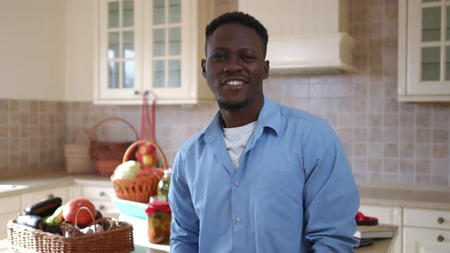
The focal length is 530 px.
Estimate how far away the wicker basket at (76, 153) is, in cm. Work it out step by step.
Opposite edges: (77, 128), (82, 173)
Real size ~ 34.3 cm
Size in pixels = sqrt((82 - 77)**2 + (173 - 128)**2) = 45 px
Depth = focal length * real size / size in pixels = 530 * 34.3 / 45 = 404.0 cm
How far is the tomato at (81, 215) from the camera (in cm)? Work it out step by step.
Opposite edges: (62, 213), (96, 213)
Real size ~ 11.2 cm
Size in pixels = 96 - 62 = 34 px
Depth = focal length * real size / size in pixels = 530 * 11.2 / 34 = 174.6 cm
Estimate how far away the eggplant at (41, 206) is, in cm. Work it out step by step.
Opposite edges: (25, 214), (62, 199)
Real size ~ 13.5 cm
Size in pixels = sqrt((62 - 25)**2 + (214 - 199)**2) = 40 px
Depth = focal length * real size / size in pixels = 530 * 13.5 / 40 = 178.9 cm
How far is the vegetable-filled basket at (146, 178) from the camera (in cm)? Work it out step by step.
Opposite edges: (155, 142), (126, 200)
Real size ~ 27.6 cm
Size in pixels = sqrt((155 - 126)**2 + (200 - 142)**2) = 65 px
Depth = focal length * real size / size in pixels = 530 * 27.6 / 65 = 225.0 cm
